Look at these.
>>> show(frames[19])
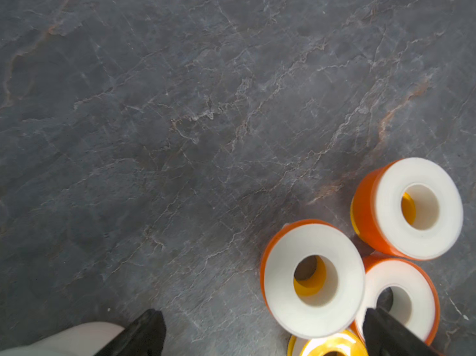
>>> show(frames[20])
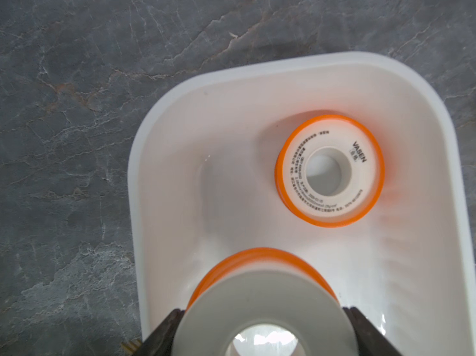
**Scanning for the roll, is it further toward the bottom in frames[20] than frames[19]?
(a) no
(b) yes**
a

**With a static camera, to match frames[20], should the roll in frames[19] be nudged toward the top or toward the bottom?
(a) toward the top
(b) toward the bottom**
a

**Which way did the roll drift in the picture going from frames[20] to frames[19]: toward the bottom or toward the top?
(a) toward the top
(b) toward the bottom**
b

